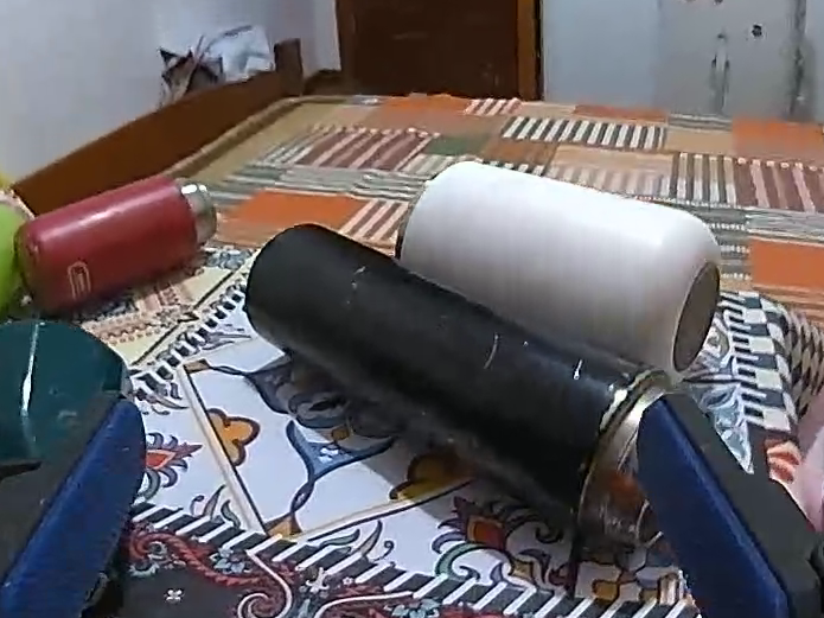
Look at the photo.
Input: check: width of the red bottle near (127, 236) < 10 centimetres? Answer yes or no.
Output: yes
Input: What's the distance from my viewpoint to the red bottle near (127, 236)? [cm] Digits only.
Output: 42.1
